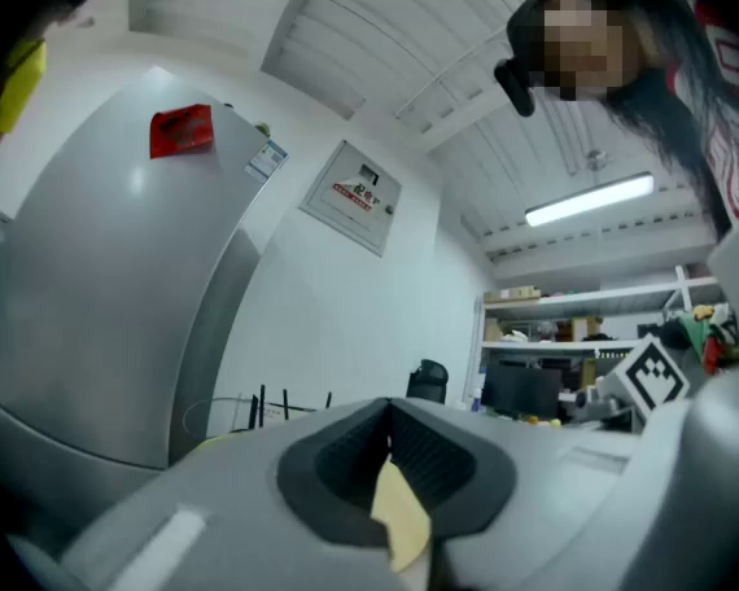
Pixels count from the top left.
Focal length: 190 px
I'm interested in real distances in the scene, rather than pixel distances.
What's the as-the-crow-flies distance from point <454, 392> to point <310, 143>?
Approximately 199.1 centimeters.
What's the as-the-crow-flies distance from point <309, 261> to point <266, 358>?
Approximately 39.4 centimeters.
What's the as-the-crow-flies distance from point <398, 328> to point <506, 402>?
Approximately 107.6 centimeters.
What is the distance between the camera and point <266, 358>?
Approximately 61.5 centimeters.
I'd like to know which is nearer the camera: point <454, 392> or point <310, 143>.
Point <310, 143>.
For this image, determine the depth of point <398, 328>.
Approximately 93.6 centimeters.
